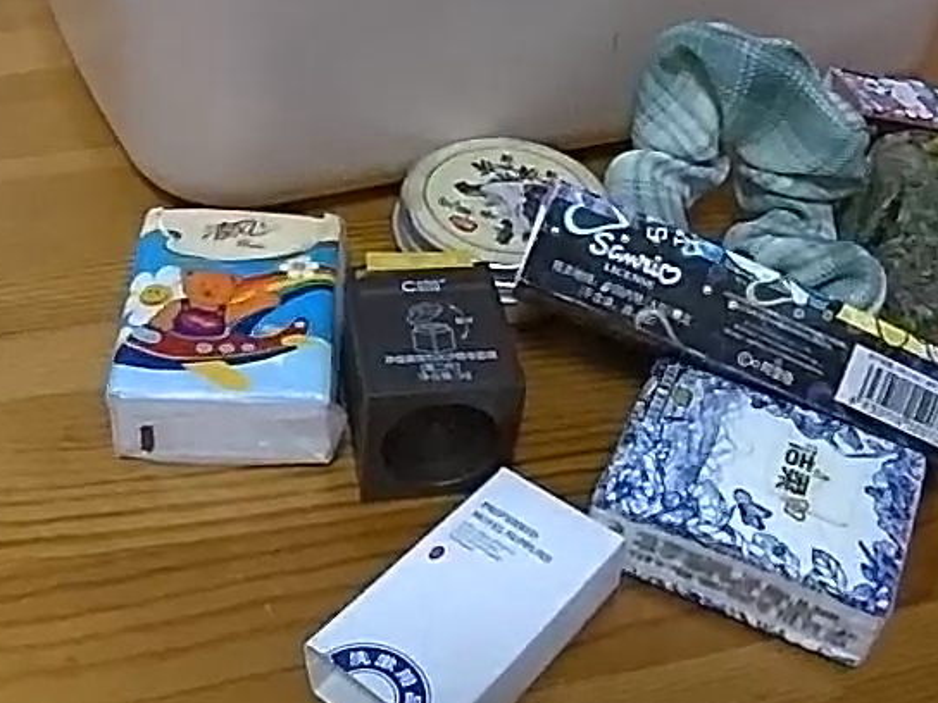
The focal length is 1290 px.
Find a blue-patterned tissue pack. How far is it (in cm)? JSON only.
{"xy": [764, 531], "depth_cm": 23.9}
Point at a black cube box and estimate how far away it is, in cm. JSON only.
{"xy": [428, 385], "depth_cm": 25.2}
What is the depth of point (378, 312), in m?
0.267
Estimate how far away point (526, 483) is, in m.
0.256
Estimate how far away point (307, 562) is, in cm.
26.2
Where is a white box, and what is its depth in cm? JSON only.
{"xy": [462, 626], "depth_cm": 23.3}
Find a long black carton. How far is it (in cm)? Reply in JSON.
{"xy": [764, 324], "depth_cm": 25.8}
